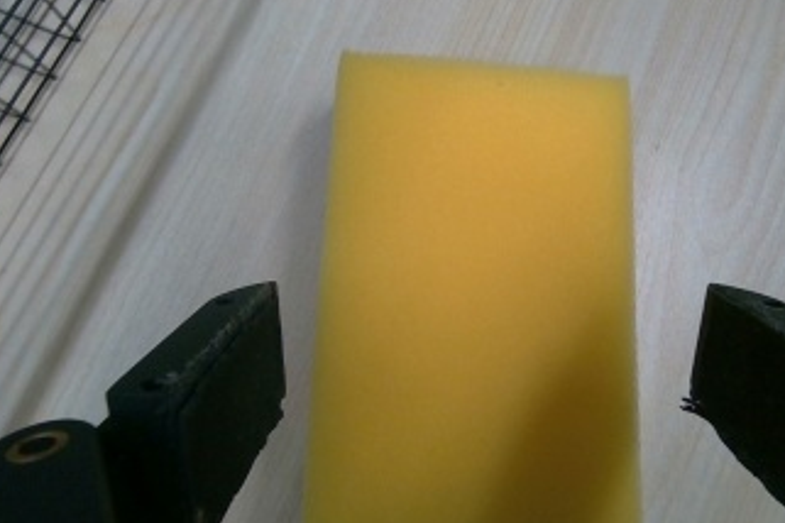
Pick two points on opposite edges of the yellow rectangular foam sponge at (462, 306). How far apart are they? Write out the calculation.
Real span ≈ 6.7 cm
Endpoints: (321, 306), (632, 306)
Span in pixels = 632 - 321 = 311 px
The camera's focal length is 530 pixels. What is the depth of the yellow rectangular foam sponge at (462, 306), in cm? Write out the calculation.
Distance from the camera = focal length × real span / span in pixels = 530 × 6.7 / 311 = 11.4 cm
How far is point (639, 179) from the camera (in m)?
0.153
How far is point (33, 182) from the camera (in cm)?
13.6
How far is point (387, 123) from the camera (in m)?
0.117
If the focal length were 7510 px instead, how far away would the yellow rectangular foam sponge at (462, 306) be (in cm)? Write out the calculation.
Distance from the camera = focal length × real span / span in pixels = 7510 × 6.7 / 311 = 161.8 cm
